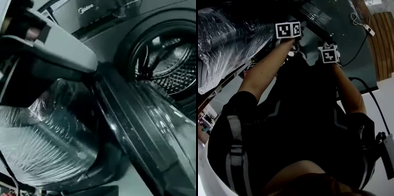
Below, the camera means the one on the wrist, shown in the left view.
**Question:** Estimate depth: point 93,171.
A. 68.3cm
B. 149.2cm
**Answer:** A

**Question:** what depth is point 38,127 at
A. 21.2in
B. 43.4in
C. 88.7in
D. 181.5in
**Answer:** A

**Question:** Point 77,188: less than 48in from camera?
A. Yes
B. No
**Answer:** A

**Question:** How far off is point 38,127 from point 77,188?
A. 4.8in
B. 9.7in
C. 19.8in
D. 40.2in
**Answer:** C

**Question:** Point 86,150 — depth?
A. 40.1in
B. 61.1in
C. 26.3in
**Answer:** C

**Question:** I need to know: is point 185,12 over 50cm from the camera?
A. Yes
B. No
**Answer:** B

